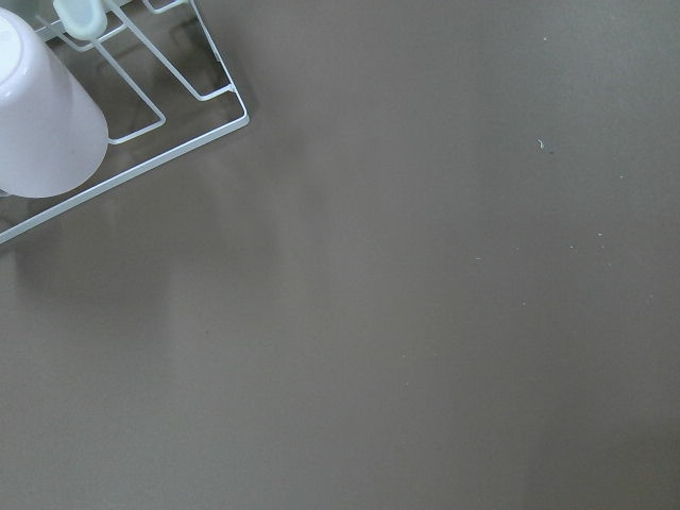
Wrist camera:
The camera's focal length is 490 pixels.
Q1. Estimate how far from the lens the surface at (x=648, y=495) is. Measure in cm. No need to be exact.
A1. 37 cm

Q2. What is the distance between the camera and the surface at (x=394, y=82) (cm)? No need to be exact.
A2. 39 cm

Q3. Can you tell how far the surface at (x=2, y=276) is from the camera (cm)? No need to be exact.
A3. 37 cm

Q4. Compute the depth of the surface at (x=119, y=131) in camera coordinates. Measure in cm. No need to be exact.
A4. 38 cm

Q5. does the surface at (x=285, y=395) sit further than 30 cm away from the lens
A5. yes

